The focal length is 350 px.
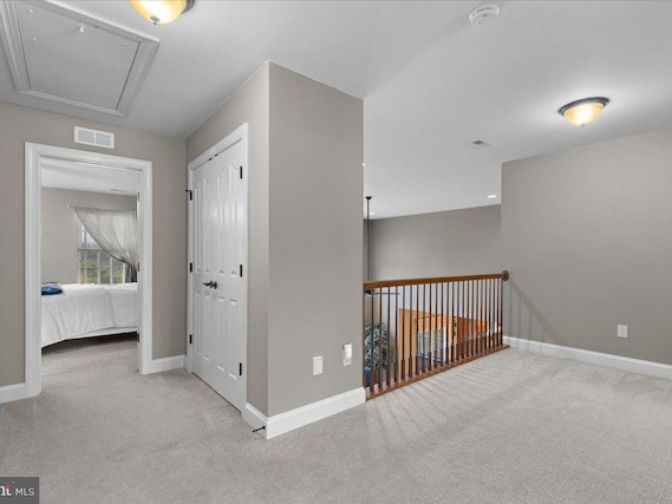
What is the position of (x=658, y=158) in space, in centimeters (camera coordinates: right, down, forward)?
(305, -88, 334)

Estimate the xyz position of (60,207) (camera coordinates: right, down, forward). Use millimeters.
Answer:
(-5051, -825, 6458)

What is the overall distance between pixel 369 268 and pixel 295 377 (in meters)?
9.18

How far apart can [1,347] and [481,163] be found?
5200mm

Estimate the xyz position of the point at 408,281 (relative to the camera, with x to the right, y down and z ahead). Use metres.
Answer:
(0.65, 0.26, 3.17)

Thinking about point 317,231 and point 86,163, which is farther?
point 86,163

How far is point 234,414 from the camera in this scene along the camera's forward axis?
246cm

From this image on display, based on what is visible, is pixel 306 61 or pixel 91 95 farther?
pixel 91 95

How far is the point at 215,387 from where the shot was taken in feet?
9.48

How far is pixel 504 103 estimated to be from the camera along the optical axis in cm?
286

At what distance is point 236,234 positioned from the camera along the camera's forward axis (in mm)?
2586

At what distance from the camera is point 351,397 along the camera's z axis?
8.47 ft

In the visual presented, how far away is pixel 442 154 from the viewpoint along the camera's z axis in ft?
13.9

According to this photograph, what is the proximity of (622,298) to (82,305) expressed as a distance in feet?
20.0

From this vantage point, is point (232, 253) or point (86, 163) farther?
point (86, 163)

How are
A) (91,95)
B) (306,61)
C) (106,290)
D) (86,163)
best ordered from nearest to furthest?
(306,61) → (91,95) → (86,163) → (106,290)

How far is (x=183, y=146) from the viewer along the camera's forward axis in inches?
142

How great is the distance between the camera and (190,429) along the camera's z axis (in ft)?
7.41

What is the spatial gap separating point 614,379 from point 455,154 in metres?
2.78

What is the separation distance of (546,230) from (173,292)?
13.6ft

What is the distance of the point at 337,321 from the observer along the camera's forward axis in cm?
253

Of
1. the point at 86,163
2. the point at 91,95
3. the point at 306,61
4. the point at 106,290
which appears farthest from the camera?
the point at 106,290

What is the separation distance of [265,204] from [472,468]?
188 cm
